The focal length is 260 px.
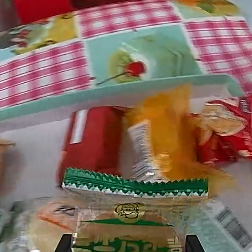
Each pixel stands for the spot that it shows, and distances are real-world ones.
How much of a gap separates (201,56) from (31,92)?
19.5cm

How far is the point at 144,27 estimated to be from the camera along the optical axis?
1.007 feet

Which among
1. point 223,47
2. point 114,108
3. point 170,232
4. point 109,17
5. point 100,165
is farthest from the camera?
point 109,17

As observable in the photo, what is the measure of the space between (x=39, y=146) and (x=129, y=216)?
15.0 centimetres

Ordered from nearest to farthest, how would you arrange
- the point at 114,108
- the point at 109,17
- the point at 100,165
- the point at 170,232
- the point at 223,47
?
the point at 170,232
the point at 100,165
the point at 114,108
the point at 223,47
the point at 109,17

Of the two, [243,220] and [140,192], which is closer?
[140,192]

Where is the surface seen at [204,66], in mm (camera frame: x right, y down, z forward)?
(87, -69, 280)

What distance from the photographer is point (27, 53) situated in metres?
0.302

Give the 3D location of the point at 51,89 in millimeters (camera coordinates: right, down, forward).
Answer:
(-80, -41, 274)

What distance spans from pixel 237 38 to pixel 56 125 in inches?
9.60

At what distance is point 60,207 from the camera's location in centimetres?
15.4

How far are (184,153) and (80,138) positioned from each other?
0.083m

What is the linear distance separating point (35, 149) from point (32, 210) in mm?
88

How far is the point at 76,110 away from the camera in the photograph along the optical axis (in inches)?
9.32

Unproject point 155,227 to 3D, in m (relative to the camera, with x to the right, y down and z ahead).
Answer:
(0.012, 0.041, 0.101)

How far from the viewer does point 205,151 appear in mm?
179

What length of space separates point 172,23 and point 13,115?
0.709ft

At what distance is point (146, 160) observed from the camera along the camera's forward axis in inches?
6.33

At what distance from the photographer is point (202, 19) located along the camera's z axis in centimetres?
31.2

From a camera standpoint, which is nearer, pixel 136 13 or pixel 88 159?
pixel 88 159

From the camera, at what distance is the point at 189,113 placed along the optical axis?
0.623ft

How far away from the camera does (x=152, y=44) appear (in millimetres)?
295
